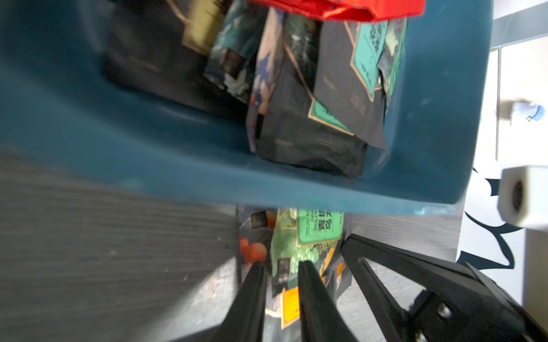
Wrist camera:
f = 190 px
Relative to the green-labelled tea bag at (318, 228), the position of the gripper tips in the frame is lower.
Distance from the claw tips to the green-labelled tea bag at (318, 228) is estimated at 3.8 cm.
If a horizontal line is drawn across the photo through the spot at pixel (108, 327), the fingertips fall above it.
